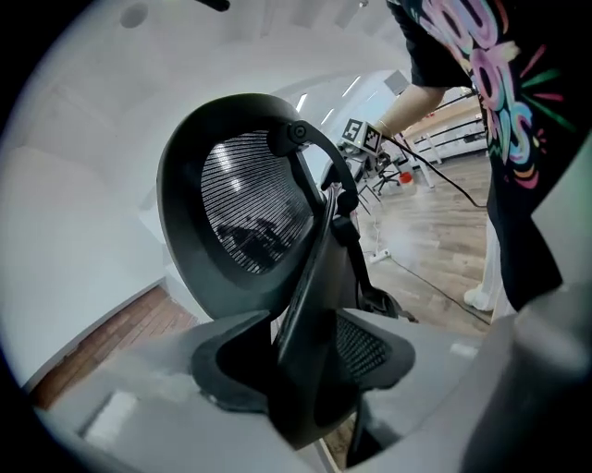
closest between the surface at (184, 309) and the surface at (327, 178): the surface at (327, 178)
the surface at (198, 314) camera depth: 103.8 cm
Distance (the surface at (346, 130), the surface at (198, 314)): 163.1 cm
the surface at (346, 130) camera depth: 27.4 cm
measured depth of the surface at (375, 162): 29.0 cm
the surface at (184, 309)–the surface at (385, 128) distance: 175.1 cm
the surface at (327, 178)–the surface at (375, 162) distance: 13.4 cm
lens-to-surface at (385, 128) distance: 27.7 cm
